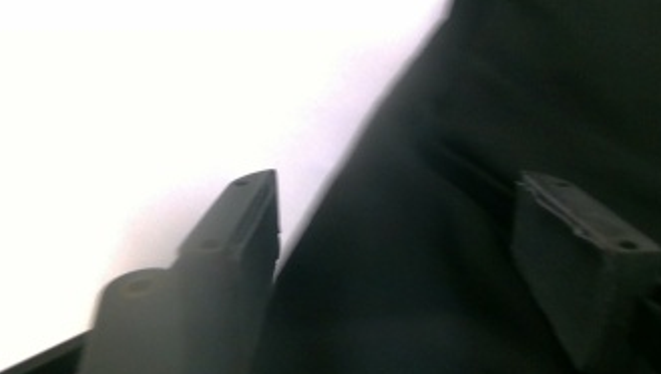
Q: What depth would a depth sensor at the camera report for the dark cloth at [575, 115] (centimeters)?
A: Roughly 15.3 cm.
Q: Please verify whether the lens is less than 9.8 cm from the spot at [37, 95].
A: no
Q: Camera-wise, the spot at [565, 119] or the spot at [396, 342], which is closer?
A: Pretty sure it's the spot at [396, 342].
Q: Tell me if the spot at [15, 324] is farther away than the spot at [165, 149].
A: no
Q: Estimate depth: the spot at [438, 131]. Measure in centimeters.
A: I'd estimate 14.6 cm.
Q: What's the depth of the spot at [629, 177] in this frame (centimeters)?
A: Its depth is about 13.7 cm.
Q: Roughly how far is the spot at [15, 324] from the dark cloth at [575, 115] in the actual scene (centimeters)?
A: Approximately 18.7 cm.
